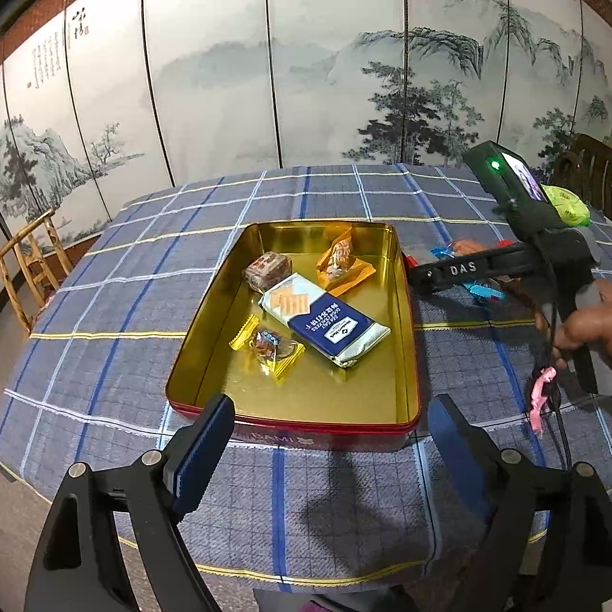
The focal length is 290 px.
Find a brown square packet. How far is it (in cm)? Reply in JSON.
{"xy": [268, 272], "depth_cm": 29.9}
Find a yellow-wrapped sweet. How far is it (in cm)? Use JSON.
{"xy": [268, 346], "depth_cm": 23.8}
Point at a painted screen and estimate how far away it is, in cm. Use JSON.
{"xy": [287, 84], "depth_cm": 80.1}
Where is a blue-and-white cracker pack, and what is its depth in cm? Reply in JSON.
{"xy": [324, 325], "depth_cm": 25.5}
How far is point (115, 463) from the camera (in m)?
0.18
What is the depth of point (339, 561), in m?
0.14
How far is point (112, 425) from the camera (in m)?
0.20
